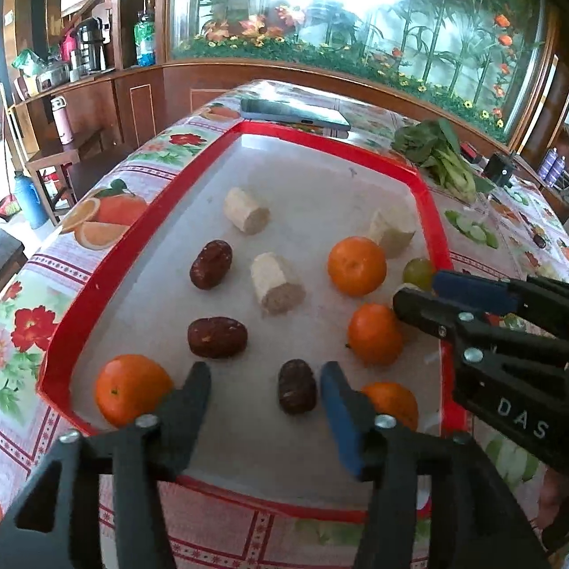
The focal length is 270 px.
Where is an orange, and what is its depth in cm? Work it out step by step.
Location: (356, 261)
Endpoints: (344, 239), (370, 292)
Apparent size = √((370 - 344)² + (292 - 239)²) = 59 px
True size ≈ 3.5 cm
Distance from the camera = focal length × true size / apparent size = 270 × 3.5 / 59 = 16.0 cm
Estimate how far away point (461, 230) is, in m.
0.232
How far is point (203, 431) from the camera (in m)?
0.114
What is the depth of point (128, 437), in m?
0.065
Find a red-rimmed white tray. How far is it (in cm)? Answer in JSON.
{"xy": [321, 187], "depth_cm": 23.2}
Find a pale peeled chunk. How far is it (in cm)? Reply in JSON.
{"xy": [392, 227], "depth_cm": 17.1}
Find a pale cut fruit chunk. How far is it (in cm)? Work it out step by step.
Location: (279, 287)
Endpoints: (259, 255), (290, 309)
Apparent size = √((290 - 259)² + (309 - 255)²) = 62 px
True size ≈ 3.4 cm
Distance from the camera = focal length × true size / apparent size = 270 × 3.4 / 62 = 14.8 cm
